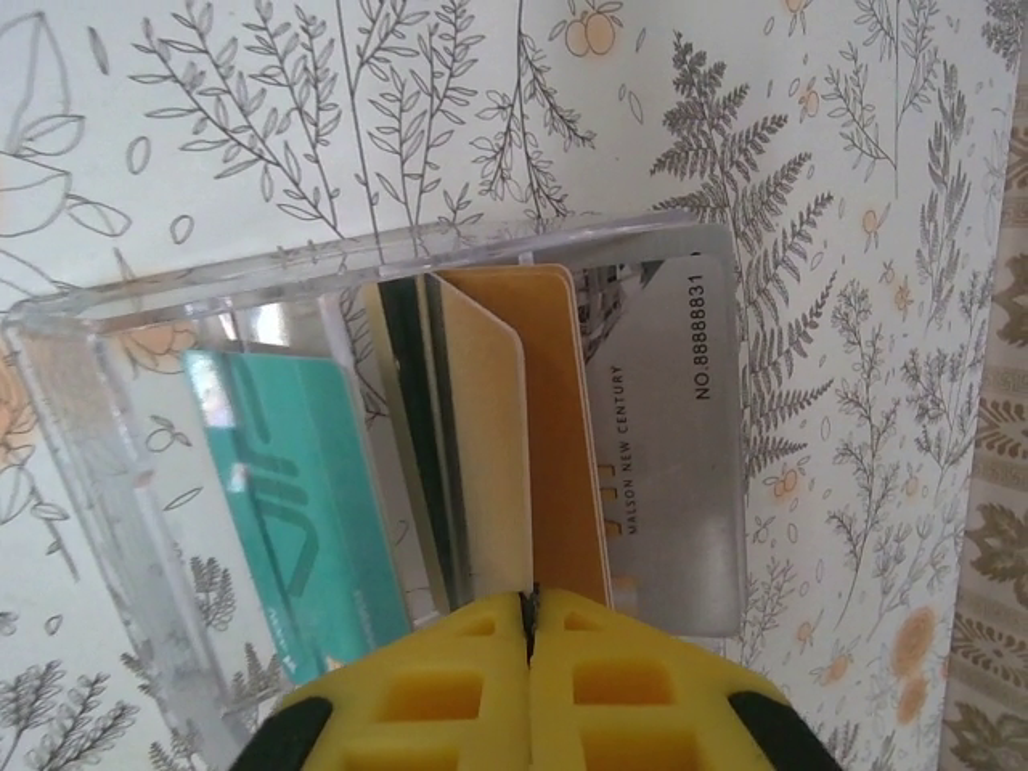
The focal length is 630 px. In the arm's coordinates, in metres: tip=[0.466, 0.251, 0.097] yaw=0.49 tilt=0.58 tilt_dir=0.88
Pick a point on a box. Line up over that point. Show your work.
Box: pixel (95, 466)
Going straight down, the gripper lands at: (467, 568)
Offset right in the picture ≈ -0.055 m
Offset up in the picture ≈ 0.011 m
Picture right, in the arm's axes = (cos(yaw), sin(yaw)) = (cos(0.49), sin(0.49)) = (0.882, 0.471)
Picture up, in the arm's axes = (-sin(yaw), cos(yaw)) = (-0.471, 0.882)
Move = offset right × picture right + offset up × picture up = -0.055 × (0.882, 0.471) + 0.011 × (-0.471, 0.882) = (-0.054, -0.016) m
Target = tip + move = (0.466, 0.251) + (-0.054, -0.016) = (0.412, 0.235) m
Length of the move = √((-0.054)² + (-0.016)²) = 0.056 m
Already lined up (within 0.02 m)? 0.056 ≥ 0.02, so no
